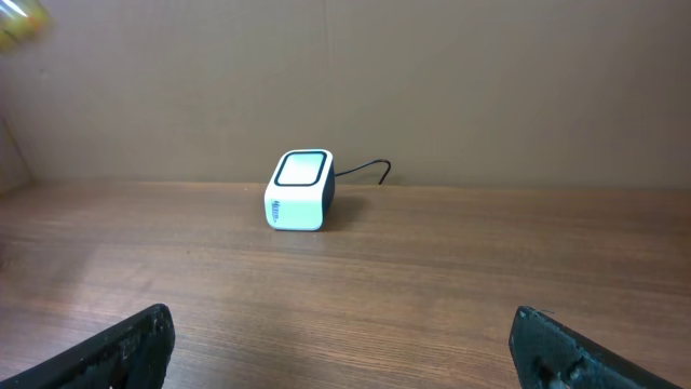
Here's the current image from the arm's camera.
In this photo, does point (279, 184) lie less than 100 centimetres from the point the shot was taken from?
yes
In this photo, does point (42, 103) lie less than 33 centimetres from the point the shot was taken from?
no
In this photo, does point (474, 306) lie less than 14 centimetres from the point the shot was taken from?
no
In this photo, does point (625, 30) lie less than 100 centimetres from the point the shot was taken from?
yes
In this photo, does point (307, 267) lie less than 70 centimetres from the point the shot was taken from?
yes
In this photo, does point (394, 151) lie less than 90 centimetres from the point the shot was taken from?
yes
